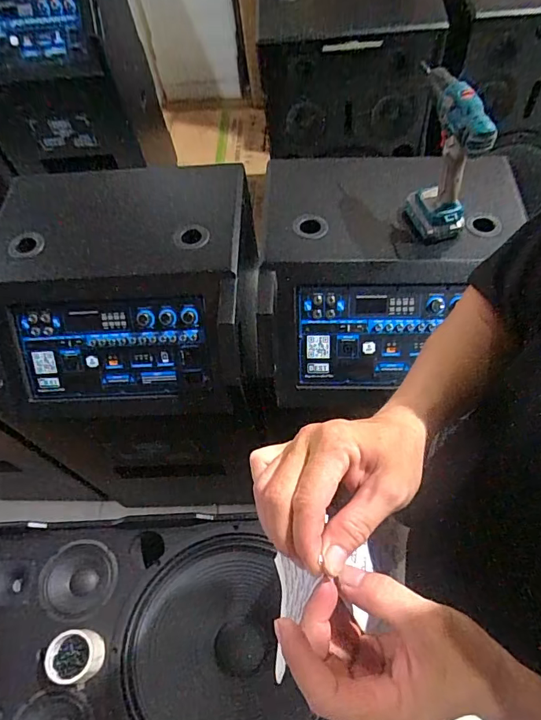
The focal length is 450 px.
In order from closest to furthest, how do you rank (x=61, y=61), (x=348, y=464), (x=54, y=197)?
1. (x=348, y=464)
2. (x=54, y=197)
3. (x=61, y=61)

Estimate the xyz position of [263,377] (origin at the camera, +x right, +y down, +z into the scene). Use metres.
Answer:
(-0.011, 0.042, 0.902)

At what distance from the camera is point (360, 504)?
257mm

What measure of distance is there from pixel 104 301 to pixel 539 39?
1.404 metres

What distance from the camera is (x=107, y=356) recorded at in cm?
92.6

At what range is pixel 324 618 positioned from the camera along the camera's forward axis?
24.0 cm

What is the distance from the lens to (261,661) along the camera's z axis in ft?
2.654

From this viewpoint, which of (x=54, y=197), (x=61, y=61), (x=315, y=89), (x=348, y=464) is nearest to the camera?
(x=348, y=464)

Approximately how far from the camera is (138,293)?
889mm

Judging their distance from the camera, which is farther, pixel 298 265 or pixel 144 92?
pixel 144 92

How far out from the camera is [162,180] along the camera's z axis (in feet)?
3.304

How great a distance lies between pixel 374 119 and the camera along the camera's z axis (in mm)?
1554

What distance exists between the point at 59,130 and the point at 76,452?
51.88 inches

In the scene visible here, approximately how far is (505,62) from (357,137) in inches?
17.91

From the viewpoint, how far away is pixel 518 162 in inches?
63.92

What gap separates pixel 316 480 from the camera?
0.834 feet

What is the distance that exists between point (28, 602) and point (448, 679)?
3.183 feet

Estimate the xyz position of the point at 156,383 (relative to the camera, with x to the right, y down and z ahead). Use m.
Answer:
(-0.227, 0.057, 0.929)

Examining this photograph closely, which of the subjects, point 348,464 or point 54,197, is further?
point 54,197

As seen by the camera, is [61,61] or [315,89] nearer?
[315,89]

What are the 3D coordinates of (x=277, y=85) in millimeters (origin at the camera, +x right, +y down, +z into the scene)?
(30, -790, 1461)

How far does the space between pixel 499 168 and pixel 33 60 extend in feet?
5.144

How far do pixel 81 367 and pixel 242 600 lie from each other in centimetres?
57.8
